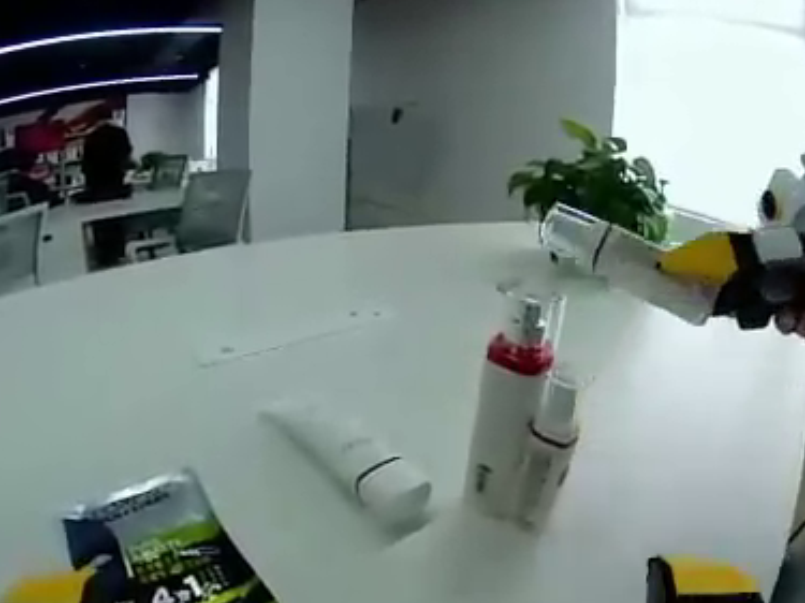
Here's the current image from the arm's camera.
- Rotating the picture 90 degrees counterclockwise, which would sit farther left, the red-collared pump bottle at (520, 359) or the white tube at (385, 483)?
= the red-collared pump bottle
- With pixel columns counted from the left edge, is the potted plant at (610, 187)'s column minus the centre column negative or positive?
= positive
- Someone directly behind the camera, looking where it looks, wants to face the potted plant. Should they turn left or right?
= right
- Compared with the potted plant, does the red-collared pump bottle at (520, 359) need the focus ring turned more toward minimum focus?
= yes
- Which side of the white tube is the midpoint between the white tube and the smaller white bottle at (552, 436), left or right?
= right
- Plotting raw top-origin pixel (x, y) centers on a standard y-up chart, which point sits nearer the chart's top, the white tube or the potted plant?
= the white tube
